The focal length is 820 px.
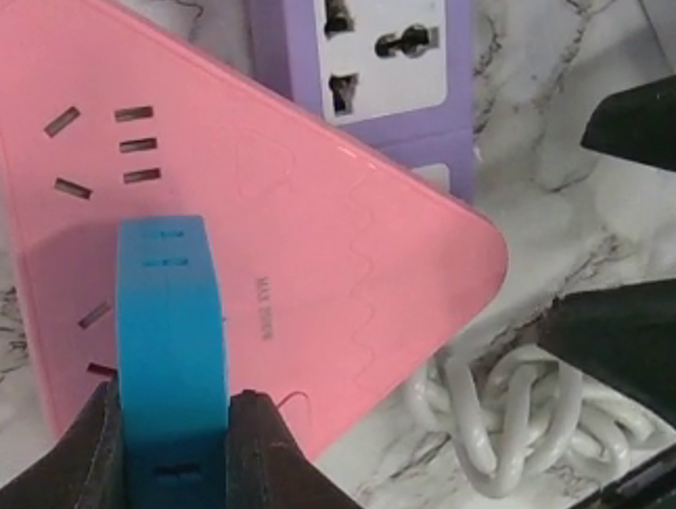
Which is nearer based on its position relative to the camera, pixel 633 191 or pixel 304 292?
pixel 304 292

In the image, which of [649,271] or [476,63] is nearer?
[476,63]

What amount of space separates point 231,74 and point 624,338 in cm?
9.8

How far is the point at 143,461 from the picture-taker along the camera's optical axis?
10.2 cm

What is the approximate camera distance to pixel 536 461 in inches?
12.63

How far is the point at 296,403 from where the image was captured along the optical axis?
19.8 cm

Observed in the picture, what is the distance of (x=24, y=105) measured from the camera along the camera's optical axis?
0.500ft

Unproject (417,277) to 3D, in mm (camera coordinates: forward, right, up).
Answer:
(198, 18, -6)

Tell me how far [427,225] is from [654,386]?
0.059 m

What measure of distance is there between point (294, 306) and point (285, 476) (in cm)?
9.2

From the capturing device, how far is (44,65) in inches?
5.97

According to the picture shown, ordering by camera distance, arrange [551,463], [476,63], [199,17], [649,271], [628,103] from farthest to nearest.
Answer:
[649,271] > [551,463] > [476,63] > [628,103] > [199,17]

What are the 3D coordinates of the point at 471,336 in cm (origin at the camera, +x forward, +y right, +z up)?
(31.0, 4.8, -3.0)

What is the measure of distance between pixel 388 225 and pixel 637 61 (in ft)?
0.533

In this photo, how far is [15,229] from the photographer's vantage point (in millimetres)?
159

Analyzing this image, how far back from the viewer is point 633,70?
1.015 ft

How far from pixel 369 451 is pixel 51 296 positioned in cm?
16.7

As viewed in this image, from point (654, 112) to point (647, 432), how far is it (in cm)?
18.1

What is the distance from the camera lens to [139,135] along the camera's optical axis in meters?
0.163

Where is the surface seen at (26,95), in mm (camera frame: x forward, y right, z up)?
(152, -59, 31)

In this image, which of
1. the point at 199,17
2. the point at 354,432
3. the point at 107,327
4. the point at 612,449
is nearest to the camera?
the point at 107,327

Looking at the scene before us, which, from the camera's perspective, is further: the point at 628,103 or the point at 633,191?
the point at 633,191

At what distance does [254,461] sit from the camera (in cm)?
10.4
